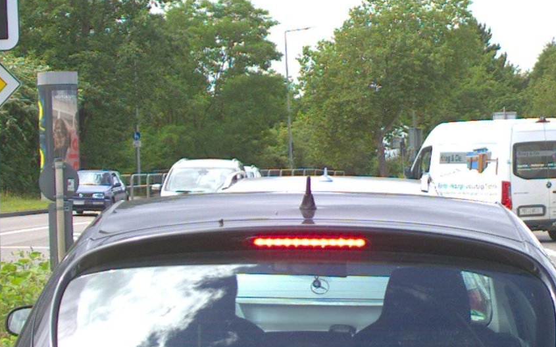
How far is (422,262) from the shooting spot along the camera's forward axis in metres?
5.02

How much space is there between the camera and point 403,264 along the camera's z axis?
16.8 feet

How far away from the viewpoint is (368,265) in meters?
5.23

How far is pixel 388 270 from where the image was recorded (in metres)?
4.99

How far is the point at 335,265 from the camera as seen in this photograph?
17.1 feet
